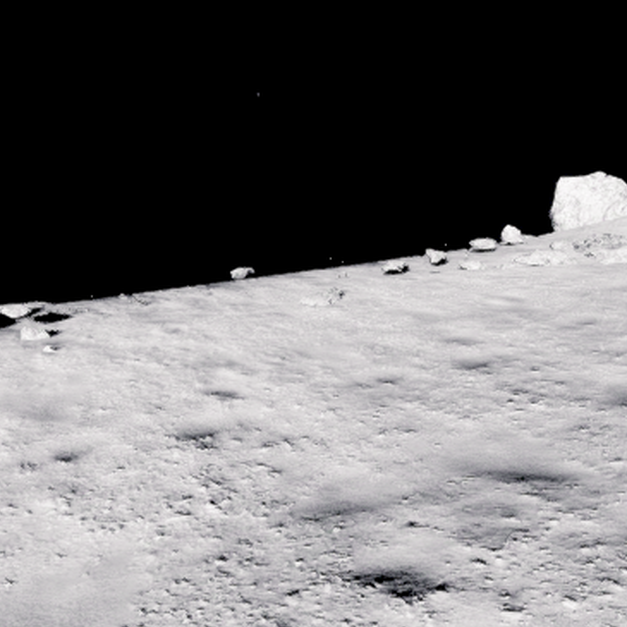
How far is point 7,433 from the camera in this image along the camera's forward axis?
21.5ft

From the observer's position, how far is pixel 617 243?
1368 cm

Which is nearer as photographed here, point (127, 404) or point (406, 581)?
point (406, 581)

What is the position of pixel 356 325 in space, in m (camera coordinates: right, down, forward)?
(0.83, 0.28, 10.37)

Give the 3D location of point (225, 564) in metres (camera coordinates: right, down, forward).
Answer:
(-0.67, 1.94, 4.10)

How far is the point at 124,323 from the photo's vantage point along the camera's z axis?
36.3 ft

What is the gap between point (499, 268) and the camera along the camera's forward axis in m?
13.4

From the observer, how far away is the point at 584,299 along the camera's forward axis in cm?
1050

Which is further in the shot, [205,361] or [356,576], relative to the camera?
[205,361]

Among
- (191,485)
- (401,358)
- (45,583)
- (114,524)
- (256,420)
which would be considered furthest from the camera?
(401,358)

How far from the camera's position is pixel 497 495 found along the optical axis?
4634 mm

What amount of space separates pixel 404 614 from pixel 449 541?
88 centimetres

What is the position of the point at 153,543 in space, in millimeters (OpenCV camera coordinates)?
(-1338, 1955, 4540)

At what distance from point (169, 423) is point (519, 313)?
22.2 feet

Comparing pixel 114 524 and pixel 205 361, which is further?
pixel 205 361

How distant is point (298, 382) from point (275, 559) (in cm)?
373

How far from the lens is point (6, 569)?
4332 millimetres

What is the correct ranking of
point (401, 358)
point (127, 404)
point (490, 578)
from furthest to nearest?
1. point (401, 358)
2. point (127, 404)
3. point (490, 578)

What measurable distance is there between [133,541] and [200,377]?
140 inches

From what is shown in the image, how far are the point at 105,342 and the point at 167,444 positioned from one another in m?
4.18

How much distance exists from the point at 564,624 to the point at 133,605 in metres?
2.83

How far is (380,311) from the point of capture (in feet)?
36.4

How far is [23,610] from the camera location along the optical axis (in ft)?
12.6
